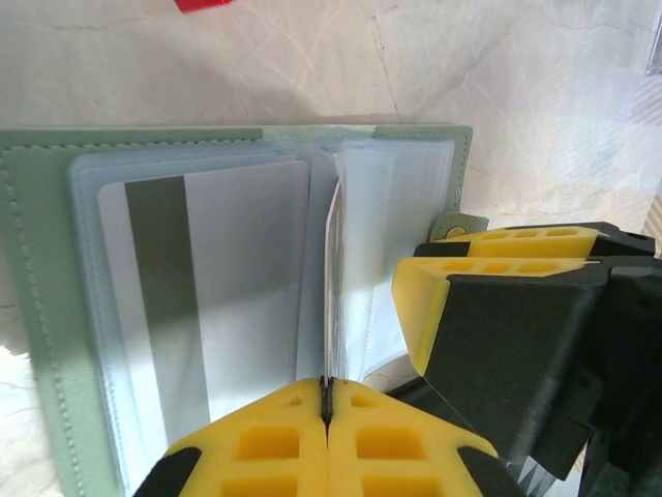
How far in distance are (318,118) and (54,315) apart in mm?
85

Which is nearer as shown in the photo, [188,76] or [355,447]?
[355,447]

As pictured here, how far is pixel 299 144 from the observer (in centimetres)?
11.6

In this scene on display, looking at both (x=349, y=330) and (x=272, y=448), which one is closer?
(x=272, y=448)

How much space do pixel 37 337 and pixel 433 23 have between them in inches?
5.93

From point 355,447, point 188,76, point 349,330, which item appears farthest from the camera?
point 349,330

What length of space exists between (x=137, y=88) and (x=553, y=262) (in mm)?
116

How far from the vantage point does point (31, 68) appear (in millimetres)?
75

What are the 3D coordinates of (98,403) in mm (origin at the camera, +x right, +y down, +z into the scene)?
(-58, 39, 103)

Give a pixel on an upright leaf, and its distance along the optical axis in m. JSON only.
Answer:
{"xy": [333, 260], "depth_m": 0.133}

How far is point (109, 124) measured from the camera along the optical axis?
0.086 metres

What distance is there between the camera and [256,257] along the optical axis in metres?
0.117

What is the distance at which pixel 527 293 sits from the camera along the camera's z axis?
102 mm

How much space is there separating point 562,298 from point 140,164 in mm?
104

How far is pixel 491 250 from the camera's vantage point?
0.151 m

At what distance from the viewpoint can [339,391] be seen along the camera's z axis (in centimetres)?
8.1

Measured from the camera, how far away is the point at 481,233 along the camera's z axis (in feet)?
0.548

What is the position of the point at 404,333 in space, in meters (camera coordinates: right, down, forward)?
(0.028, 0.029, 0.142)

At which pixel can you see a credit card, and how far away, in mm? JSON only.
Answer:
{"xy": [198, 291], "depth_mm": 107}
